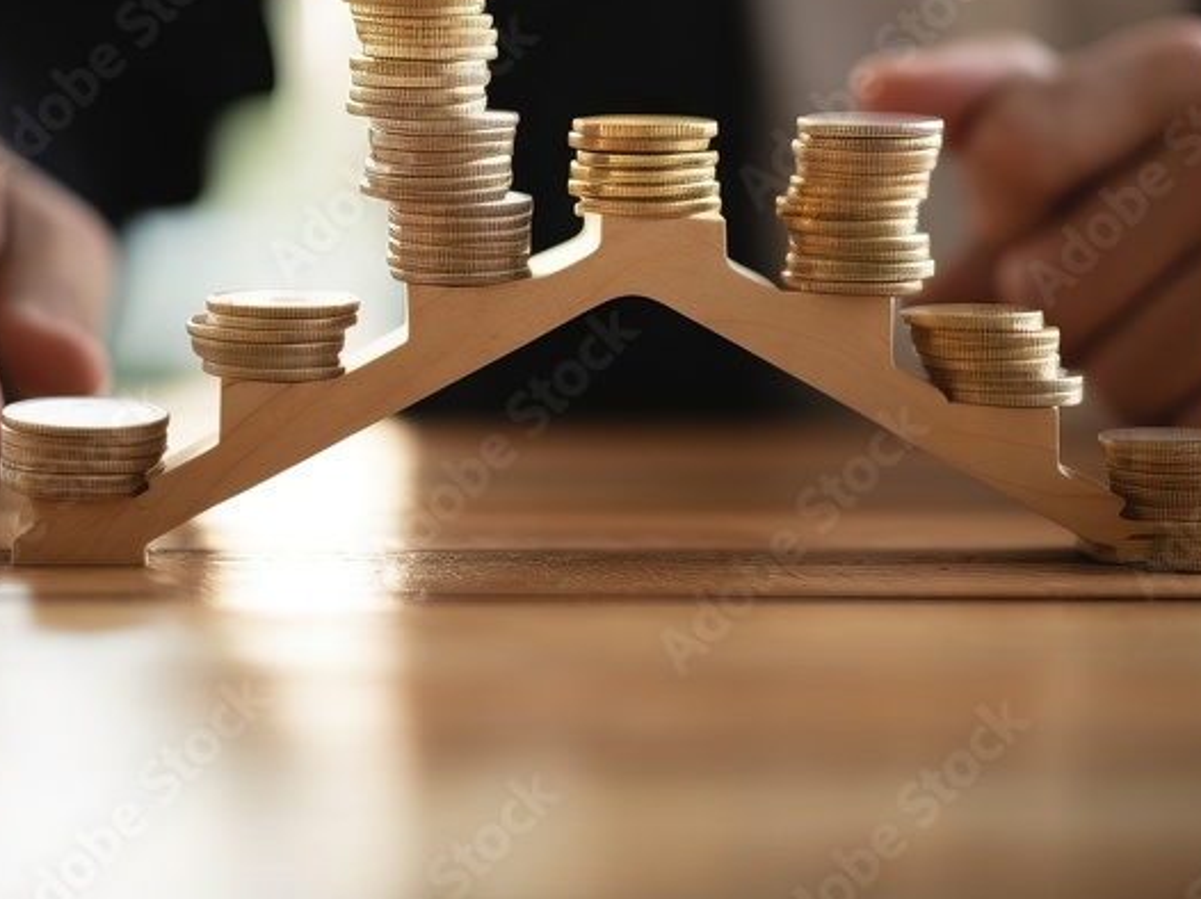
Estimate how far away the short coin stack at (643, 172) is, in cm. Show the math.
Endpoints: (569, 167), (717, 167)
True span ≈ 2.5 cm
Span in the image = 717 − 569 = 148 px
Focal length ≈ 4070 px
Depth = focal length × true span ÷ span in the image = 4070 × 2.5 ÷ 148 = 68.8 cm
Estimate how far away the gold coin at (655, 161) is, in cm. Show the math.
Endpoints: (574, 162), (717, 161)
True span ≈ 2.4 cm
Span in the image = √((717 − 574)² + (162 − 161)²) = 143 px
Depth = focal length × true span ÷ span in the image = 4070 × 2.4 ÷ 143 = 68.3 cm
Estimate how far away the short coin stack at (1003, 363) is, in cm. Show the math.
Endpoints: (926, 379), (1083, 380)
True span ≈ 2.7 cm
Span in the image = √((1083 − 926)² + (380 − 379)²) = 157 px
Depth = focal length × true span ÷ span in the image = 4070 × 2.7 ÷ 157 = 70.0 cm
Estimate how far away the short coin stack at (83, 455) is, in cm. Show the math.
Endpoints: (0, 446), (166, 446)
True span ≈ 2.8 cm
Span in the image = 166 − 0 = 166 px
Depth = focal length × true span ÷ span in the image = 4070 × 2.8 ÷ 166 = 68.7 cm
